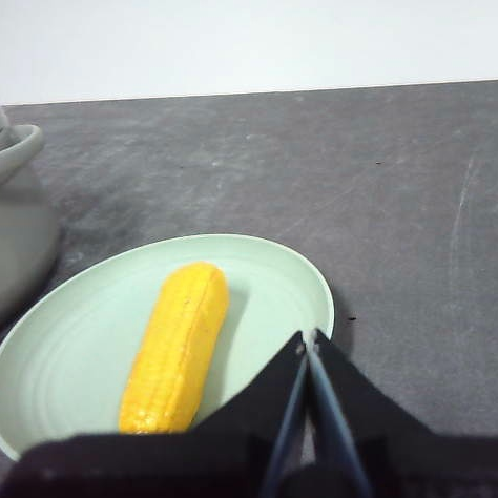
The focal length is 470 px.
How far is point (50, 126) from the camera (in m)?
0.735
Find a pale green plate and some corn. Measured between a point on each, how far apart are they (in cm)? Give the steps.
Pale green plate: at (56, 377), depth: about 28.7 cm
Corn: at (166, 382), depth: about 23.5 cm
Offset across the image: about 8.2 cm
Depth offset = 28.7 - 23.5 = 5.2 cm
Total distance = sqrt(offset across the image^2 + depth offset^2) = sqrt(8.2^2 + 5.2^2) = 9.7 cm
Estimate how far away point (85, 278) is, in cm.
33.9
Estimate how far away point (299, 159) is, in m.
0.542
